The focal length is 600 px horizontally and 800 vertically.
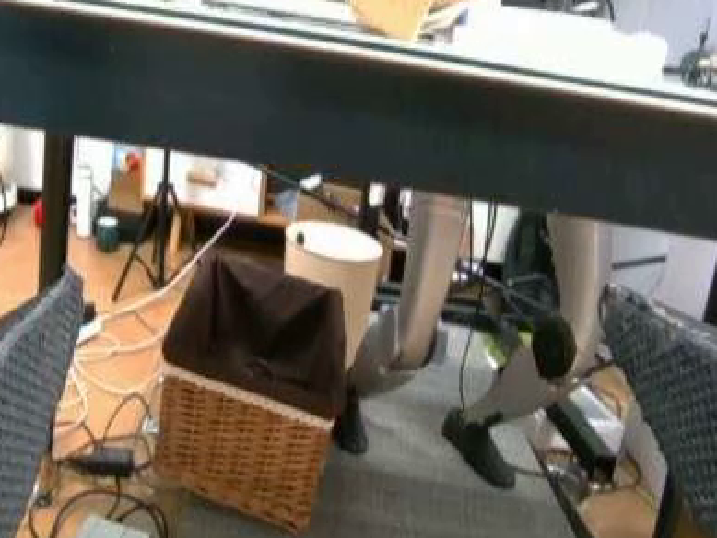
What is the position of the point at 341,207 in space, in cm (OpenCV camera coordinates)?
(-6.8, -16.8, 219.4)

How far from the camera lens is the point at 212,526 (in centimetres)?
103.3

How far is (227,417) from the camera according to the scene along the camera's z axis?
3.314 ft

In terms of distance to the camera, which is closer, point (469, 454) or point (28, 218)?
point (469, 454)

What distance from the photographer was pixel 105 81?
0.813ft

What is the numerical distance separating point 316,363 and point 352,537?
318 mm

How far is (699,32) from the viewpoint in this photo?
1.829 metres

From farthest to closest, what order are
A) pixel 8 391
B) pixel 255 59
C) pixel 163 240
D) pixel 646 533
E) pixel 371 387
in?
pixel 163 240
pixel 646 533
pixel 371 387
pixel 255 59
pixel 8 391

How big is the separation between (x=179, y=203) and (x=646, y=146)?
7.321 ft

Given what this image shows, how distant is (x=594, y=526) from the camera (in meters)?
1.480

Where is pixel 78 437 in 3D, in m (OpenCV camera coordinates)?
(-0.663, 0.300, 1.326)

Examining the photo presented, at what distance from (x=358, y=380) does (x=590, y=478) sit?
604mm

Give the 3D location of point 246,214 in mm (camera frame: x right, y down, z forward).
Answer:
(-456, -164, 2360)

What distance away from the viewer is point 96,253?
2263 millimetres

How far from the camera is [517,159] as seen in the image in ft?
0.894

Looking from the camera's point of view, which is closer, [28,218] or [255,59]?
[255,59]

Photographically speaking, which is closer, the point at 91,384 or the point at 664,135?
the point at 664,135

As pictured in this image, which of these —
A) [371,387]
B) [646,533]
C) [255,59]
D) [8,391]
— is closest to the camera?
[8,391]

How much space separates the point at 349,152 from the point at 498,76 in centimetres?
6.6

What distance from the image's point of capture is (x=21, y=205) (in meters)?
2.542

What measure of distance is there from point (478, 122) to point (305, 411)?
2.611 feet

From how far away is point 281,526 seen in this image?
42.04 inches

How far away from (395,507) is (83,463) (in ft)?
2.213
